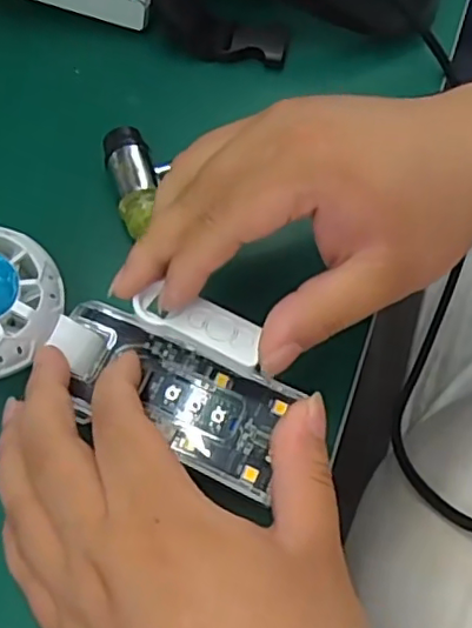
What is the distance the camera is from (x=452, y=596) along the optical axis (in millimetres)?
285

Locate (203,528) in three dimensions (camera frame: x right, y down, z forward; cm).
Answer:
(-1.0, 6.6, 21.9)

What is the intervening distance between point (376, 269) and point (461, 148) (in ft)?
0.185

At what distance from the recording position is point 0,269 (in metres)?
0.268

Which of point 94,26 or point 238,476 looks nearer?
point 238,476

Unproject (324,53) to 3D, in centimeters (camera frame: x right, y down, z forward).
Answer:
(5.2, -15.4, 39.6)

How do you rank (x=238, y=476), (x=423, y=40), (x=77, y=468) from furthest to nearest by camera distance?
1. (x=423, y=40)
2. (x=238, y=476)
3. (x=77, y=468)

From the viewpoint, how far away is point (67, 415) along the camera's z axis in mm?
249

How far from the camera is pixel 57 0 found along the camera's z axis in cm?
38.9

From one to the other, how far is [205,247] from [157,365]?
0.213ft

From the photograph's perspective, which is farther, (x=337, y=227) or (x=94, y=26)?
(x=94, y=26)

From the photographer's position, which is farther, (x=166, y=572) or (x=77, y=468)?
(x=77, y=468)

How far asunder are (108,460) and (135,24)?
273mm

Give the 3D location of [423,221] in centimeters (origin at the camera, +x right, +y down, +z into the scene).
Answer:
(6.9, -3.4, 25.3)

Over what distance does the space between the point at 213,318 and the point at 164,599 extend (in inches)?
4.02

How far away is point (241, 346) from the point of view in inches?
10.26

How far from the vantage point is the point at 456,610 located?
0.919 feet

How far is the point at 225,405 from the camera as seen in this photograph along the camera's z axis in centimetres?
27.9

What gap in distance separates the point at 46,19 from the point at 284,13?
0.474ft

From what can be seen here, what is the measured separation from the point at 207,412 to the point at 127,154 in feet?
0.451

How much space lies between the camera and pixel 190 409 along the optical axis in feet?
0.914

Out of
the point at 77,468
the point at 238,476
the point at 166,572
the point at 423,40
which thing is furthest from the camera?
the point at 423,40

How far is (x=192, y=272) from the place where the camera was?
0.827 feet
